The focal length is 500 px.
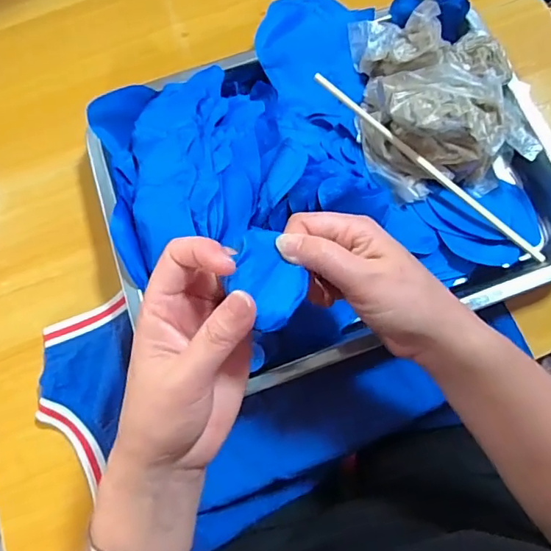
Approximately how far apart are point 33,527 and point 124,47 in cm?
41.8

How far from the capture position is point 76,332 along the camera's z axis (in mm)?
413

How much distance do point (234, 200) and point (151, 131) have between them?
4.37 inches

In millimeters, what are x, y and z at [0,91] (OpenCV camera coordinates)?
(-264, -178, 466)

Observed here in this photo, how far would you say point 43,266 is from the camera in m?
0.434

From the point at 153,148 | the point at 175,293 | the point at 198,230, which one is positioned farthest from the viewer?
the point at 153,148

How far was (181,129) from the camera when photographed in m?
0.384

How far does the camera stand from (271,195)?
330 mm

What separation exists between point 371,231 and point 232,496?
23.8 centimetres

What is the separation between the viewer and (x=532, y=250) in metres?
0.400

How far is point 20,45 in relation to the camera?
1.567 ft

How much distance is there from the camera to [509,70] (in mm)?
398

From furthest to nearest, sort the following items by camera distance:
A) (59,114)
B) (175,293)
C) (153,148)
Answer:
(59,114) > (153,148) > (175,293)

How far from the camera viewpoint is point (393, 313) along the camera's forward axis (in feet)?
0.884

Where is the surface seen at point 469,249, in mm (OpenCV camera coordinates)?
(155, -22, 395)

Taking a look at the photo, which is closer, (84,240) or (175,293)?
(175,293)

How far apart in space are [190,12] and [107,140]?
17.8cm

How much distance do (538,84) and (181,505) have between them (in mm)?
487

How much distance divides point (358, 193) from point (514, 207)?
151mm

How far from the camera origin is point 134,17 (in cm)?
48.5

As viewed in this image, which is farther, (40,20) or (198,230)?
(40,20)

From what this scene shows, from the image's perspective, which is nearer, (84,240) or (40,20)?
(84,240)

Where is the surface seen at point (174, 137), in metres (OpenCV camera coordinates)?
(-0.080, -0.111, 0.386)
